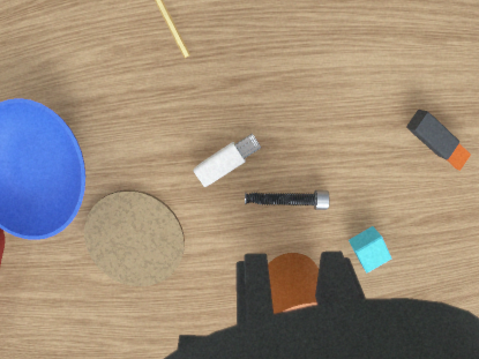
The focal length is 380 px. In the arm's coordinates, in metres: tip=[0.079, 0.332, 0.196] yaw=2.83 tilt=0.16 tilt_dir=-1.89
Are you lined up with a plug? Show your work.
Plug: at (225, 159)
Spot straight below the gripper: (257, 150)
Offset right in the picture: about -0.023 m
Offset up in the picture: about -0.003 m
Picture right, in the arm's axes = (cos(yaw), sin(yaw)) = (cos(2.83), sin(2.83)) = (-0.952, 0.307)
Picture up, in the arm's axes = (-sin(yaw), cos(yaw)) = (-0.307, -0.952)
Move = offset right * picture right + offset up * picture up = -0.023 * (-0.952, 0.307) + (-0.003) * (-0.307, -0.952) = (0.023, -0.004) m
New position = tip + move = (0.079, 0.332) + (0.023, -0.004) = (0.102, 0.328) m
Length of the move = sqrt(0.023^2 + (-0.004)^2) = 0.023 m
Lined up (within 0.02 m)? 0.023 >= 0.02, so no
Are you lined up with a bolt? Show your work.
Bolt: at (291, 199)
Spot straight below the gripper: (257, 150)
Offset right in the picture: about 0.026 m
Offset up in the picture: about -0.034 m
Picture right, in the arm's axes = (cos(yaw), sin(yaw)) = (cos(2.83), sin(2.83)) = (-0.952, 0.307)
Picture up, in the arm's axes = (-sin(yaw), cos(yaw)) = (-0.307, -0.952)
Move = offset right * picture right + offset up * picture up = 0.026 * (-0.952, 0.307) + (-0.034) * (-0.307, -0.952) = (-0.014, 0.040) m
New position = tip + move = (0.079, 0.332) + (-0.014, 0.040) = (0.065, 0.372) m
Length of the move = sqrt((-0.014)^2 + 0.040^2) = 0.042 m
Lined up (within 0.02 m)? 0.042 >= 0.02, so no
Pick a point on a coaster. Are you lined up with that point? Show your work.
Coaster: at (134, 238)
Spot straight below the gripper: (257, 150)
Offset right in the picture: about -0.099 m
Offset up in the picture: about -0.069 m
Picture right, in the arm's axes = (cos(yaw), sin(yaw)) = (cos(2.83), sin(2.83)) = (-0.952, 0.307)
Picture up, in the arm's axes = (-sin(yaw), cos(yaw)) = (-0.307, -0.952)
Move = offset right * picture right + offset up * picture up = -0.099 * (-0.952, 0.307) + (-0.069) * (-0.307, -0.952) = (0.115, 0.035) m
New position = tip + move = (0.079, 0.332) + (0.115, 0.035) = (0.194, 0.367) m
Length of the move = sqrt(0.115^2 + 0.035^2) = 0.120 m
Lined up (within 0.02 m)? 0.120 >= 0.02, so no
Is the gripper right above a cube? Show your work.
Cube: at (369, 248)
Spot straight below the gripper: (257, 150)
Offset right in the picture: about 0.087 m
Offset up in the picture: about -0.072 m
Picture right, in the arm's axes = (cos(yaw), sin(yaw)) = (cos(2.83), sin(2.83)) = (-0.952, 0.307)
Picture up, in the arm's axes = (-sin(yaw), cos(yaw)) = (-0.307, -0.952)
Move = offset right * picture right + offset up * picture up = 0.087 * (-0.952, 0.307) + (-0.072) * (-0.307, -0.952) = (-0.061, 0.095) m
New position = tip + move = (0.079, 0.332) + (-0.061, 0.095) = (0.018, 0.427) m
Length of the move = sqrt((-0.061)^2 + 0.095^2) = 0.113 m
Lined up (within 0.02 m)? 0.113 >= 0.02, so no
